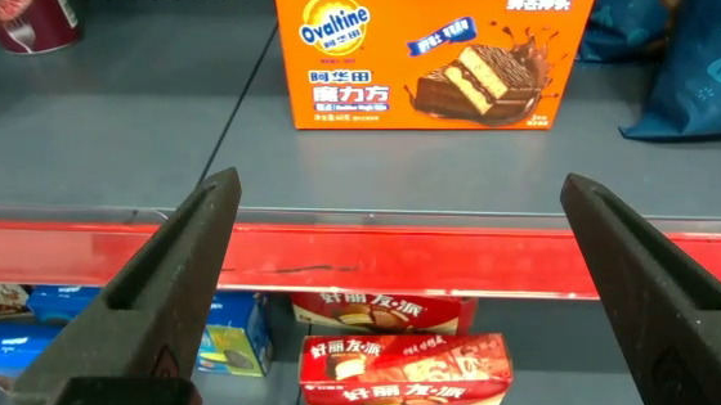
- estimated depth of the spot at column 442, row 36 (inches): 10
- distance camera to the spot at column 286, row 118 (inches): 12
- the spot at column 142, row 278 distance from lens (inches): 3
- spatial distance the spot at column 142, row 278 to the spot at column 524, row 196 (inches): 8
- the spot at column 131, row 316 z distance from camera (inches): 3
